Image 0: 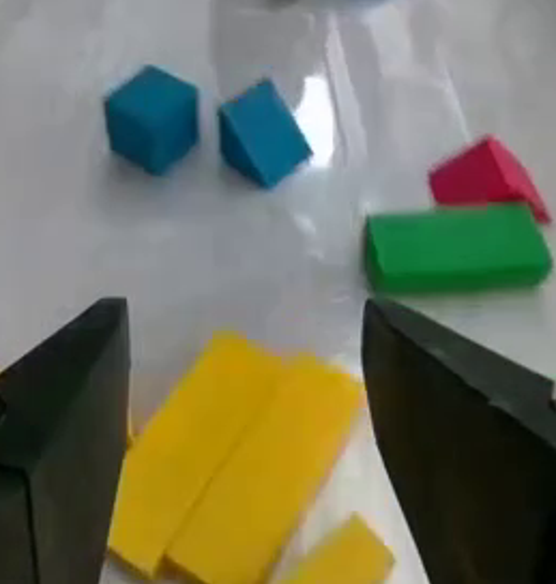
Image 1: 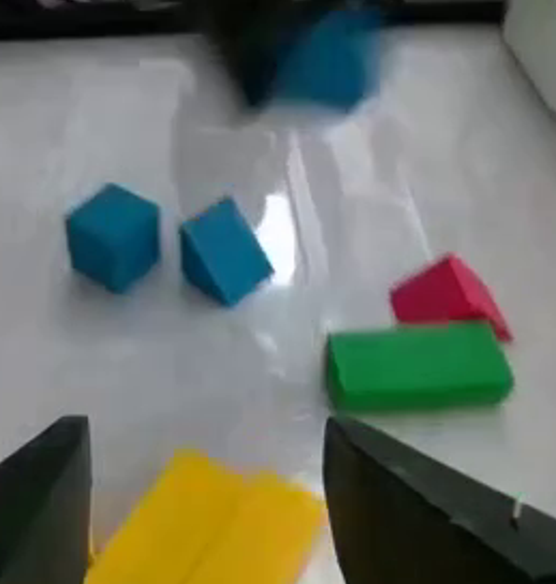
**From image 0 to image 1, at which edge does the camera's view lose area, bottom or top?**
bottom

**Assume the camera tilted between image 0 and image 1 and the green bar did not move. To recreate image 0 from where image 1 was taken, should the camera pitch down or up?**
down

